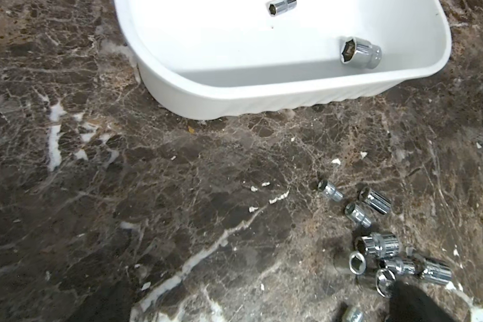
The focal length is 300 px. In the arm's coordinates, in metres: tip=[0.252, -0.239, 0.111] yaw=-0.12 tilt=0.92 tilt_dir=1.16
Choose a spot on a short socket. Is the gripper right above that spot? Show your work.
Short socket: pixel (329, 189)
Going straight down, the gripper lands at: (207, 283)
Gap right in the picture ≈ 0.084 m
Gap up in the picture ≈ 0.056 m
Picture right, in the arm's axes = (cos(yaw), sin(yaw)) = (cos(-0.12), sin(-0.12)) = (0.993, -0.120)
Picture up, in the arm's axes = (-sin(yaw), cos(yaw)) = (0.120, 0.993)
Move = gap right × picture right + gap up × picture up = 0.084 × (0.993, -0.120) + 0.056 × (0.120, 0.993) = (0.090, 0.046) m
Goal = tip + move = (0.252, -0.239) + (0.090, 0.046) = (0.342, -0.193) m
Distance to move = √(0.090² + 0.046²) = 0.101 m
Lined up (within 0.02 m)? 0.101 ≥ 0.02, so no
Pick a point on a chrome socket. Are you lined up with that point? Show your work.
Chrome socket: pixel (373, 199)
Going straight down, the gripper lands at: (207, 283)
Gap right in the picture ≈ 0.125 m
Gap up in the picture ≈ 0.053 m
Picture right, in the arm's axes = (cos(yaw), sin(yaw)) = (cos(-0.12), sin(-0.12)) = (0.993, -0.120)
Picture up, in the arm's axes = (-sin(yaw), cos(yaw)) = (0.120, 0.993)
Move = gap right × picture right + gap up × picture up = 0.125 × (0.993, -0.120) + 0.053 × (0.120, 0.993) = (0.130, 0.038) m
Goal = tip + move = (0.252, -0.239) + (0.130, 0.038) = (0.382, -0.201) m
Distance to move = √(0.130² + 0.038²) = 0.135 m
Lined up (within 0.02 m)? 0.135 ≥ 0.02, so no
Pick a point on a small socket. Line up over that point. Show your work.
Small socket: pixel (282, 5)
Going straight down, the gripper lands at: (207, 283)
Gap right in the picture ≈ 0.046 m
Gap up in the picture ≈ 0.201 m
Picture right, in the arm's axes = (cos(yaw), sin(yaw)) = (cos(-0.12), sin(-0.12)) = (0.993, -0.120)
Picture up, in the arm's axes = (-sin(yaw), cos(yaw)) = (0.120, 0.993)
Move = gap right × picture right + gap up × picture up = 0.046 × (0.993, -0.120) + 0.201 × (0.120, 0.993) = (0.070, 0.194) m
Goal = tip + move = (0.252, -0.239) + (0.070, 0.194) = (0.322, -0.045) m
Distance to move = √(0.070² + 0.194²) = 0.206 m
Lined up already (within 0.02 m)? 0.206 ≥ 0.02, so no
